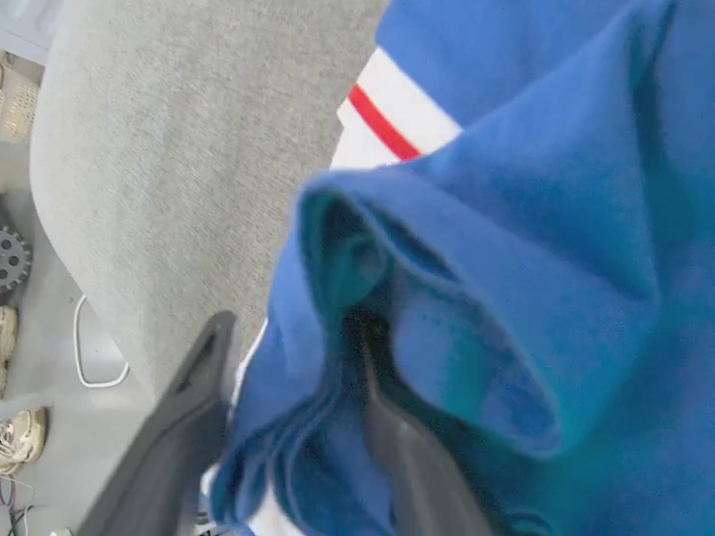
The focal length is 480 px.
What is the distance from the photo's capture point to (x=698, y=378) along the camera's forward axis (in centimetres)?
9.1

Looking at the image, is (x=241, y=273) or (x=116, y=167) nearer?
(x=241, y=273)

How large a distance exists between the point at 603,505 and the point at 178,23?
0.247 meters

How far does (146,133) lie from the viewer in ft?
0.779

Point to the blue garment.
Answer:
(650, 208)

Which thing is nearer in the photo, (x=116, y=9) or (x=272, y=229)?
(x=272, y=229)

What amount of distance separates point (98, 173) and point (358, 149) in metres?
0.204

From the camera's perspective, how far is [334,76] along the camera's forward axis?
164mm

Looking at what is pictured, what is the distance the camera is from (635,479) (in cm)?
9.8

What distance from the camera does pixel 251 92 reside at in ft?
0.624

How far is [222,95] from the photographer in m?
0.201

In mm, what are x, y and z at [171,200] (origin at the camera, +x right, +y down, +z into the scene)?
(-91, -33, 224)

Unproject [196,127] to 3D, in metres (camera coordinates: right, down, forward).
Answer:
(-0.074, -0.064, 0.212)

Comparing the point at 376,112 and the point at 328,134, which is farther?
the point at 328,134

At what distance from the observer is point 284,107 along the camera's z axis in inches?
7.07

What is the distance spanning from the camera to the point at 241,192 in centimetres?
19.4

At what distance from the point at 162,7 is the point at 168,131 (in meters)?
0.068
